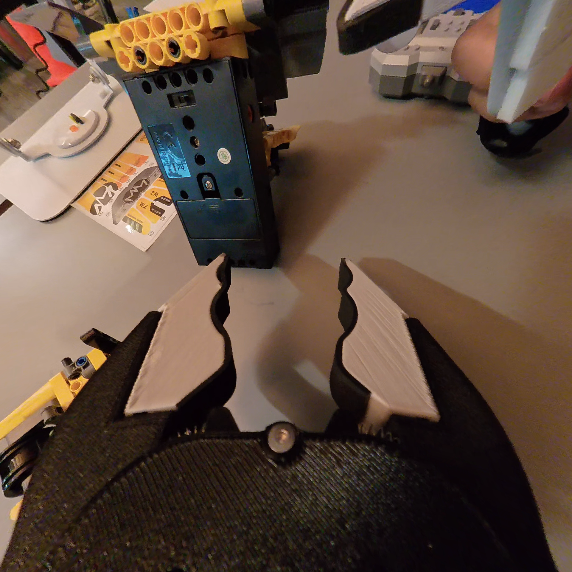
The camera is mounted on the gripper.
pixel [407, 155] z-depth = 7.5 inches
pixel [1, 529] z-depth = 6.0 inches
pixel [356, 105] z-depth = 8.7 inches
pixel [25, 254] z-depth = 9.7 inches
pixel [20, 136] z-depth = 13.3 inches
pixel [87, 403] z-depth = 2.4 inches
